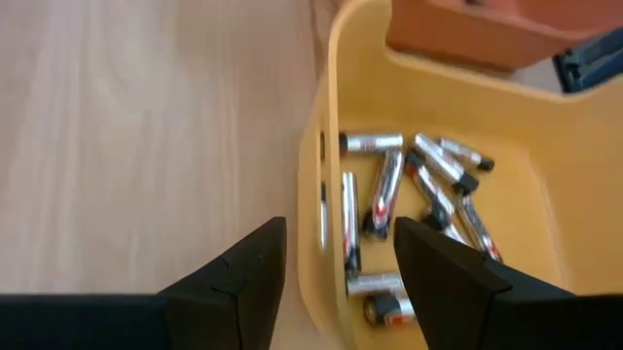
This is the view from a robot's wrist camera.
How far is the silver-and-black battery @ (348,181) from the end effector fingertips? Measure in meters. Answer: 0.065
